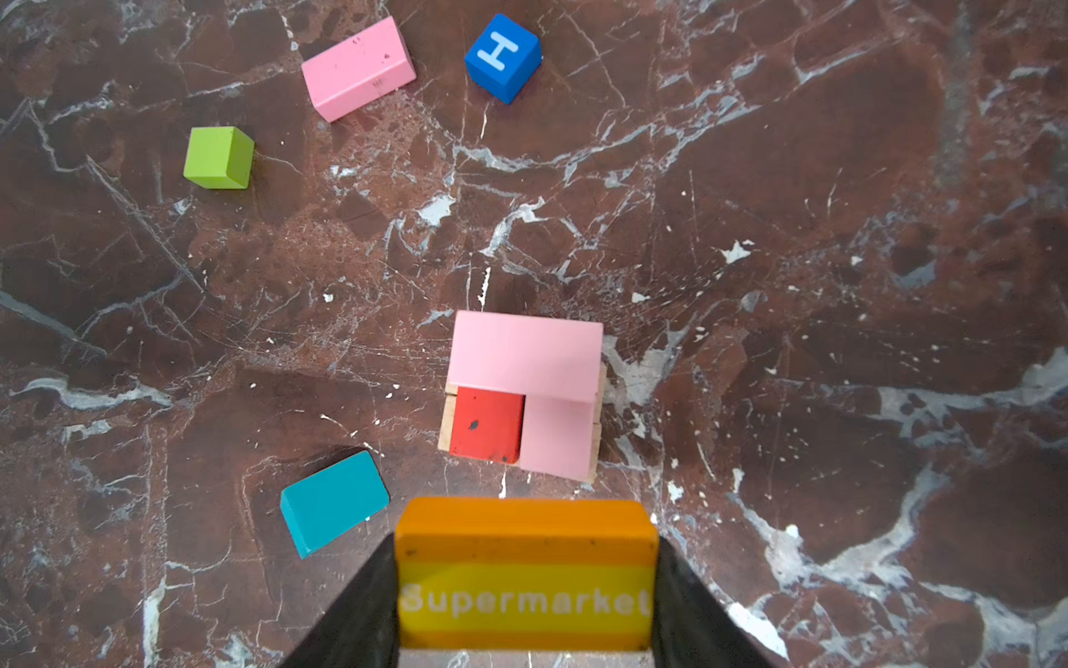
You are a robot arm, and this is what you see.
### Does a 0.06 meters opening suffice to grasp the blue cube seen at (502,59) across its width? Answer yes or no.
yes

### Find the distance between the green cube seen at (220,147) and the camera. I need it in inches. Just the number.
8.8

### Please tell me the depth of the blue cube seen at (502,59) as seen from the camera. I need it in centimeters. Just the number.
20.0

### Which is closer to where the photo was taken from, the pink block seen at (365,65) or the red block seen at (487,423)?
red block

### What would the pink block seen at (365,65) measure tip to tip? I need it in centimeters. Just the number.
6.1

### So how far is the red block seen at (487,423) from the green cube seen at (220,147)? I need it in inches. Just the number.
8.8

